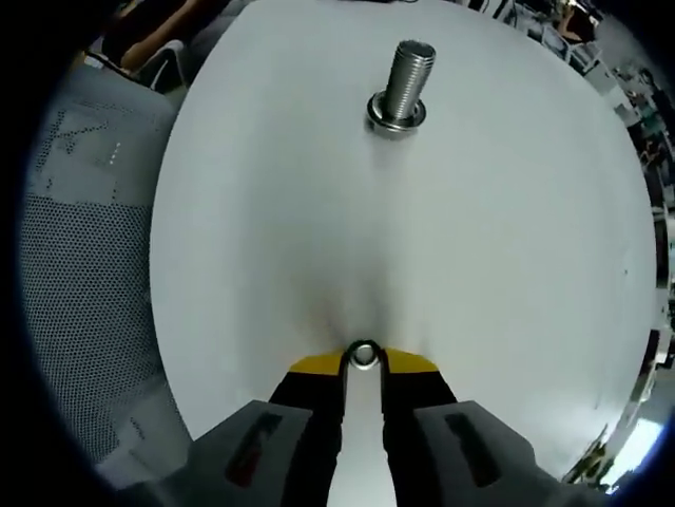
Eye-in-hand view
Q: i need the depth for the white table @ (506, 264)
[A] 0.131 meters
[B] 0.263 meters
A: A
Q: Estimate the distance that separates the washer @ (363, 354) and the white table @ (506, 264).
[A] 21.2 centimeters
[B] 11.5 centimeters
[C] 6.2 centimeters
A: B
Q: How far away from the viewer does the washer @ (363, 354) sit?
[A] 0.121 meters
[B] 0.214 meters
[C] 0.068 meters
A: A
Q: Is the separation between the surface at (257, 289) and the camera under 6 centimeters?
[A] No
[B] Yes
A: A
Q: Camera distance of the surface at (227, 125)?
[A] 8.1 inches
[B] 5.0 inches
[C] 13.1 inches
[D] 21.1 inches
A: B
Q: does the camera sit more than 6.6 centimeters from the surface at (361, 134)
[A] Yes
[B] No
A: A
